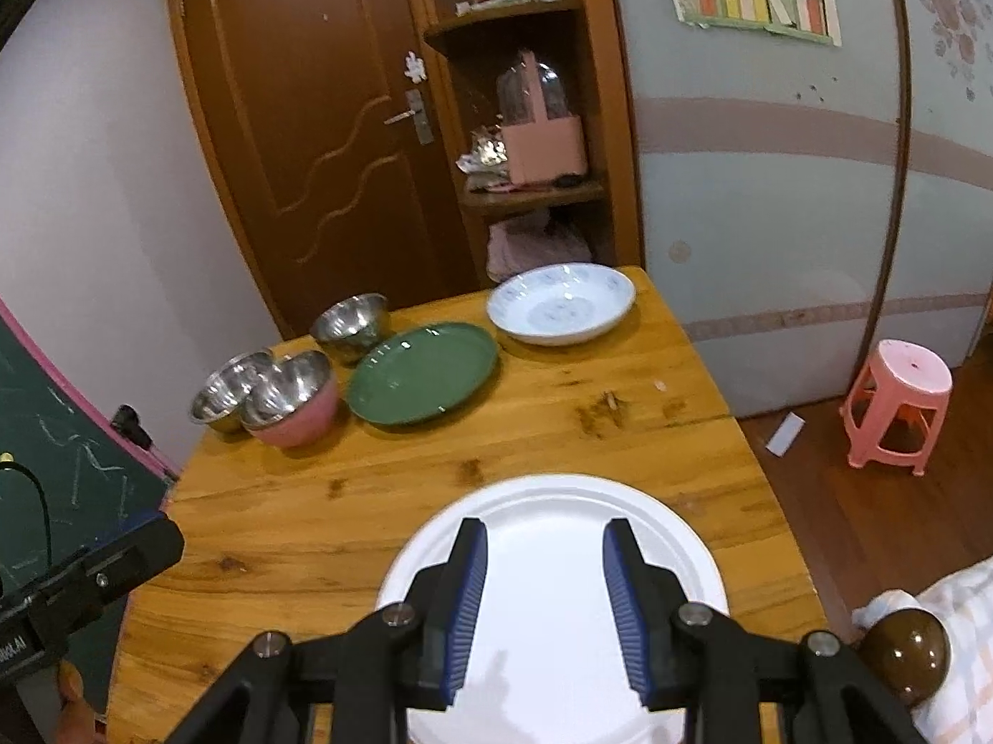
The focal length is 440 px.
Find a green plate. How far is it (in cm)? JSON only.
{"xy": [425, 371], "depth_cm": 48.7}
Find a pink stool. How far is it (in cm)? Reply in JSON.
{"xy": [902, 380], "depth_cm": 83.5}
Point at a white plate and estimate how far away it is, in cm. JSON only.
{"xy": [548, 717], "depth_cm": 22.0}
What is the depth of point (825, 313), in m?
1.006
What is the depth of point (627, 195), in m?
0.758
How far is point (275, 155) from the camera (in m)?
1.092
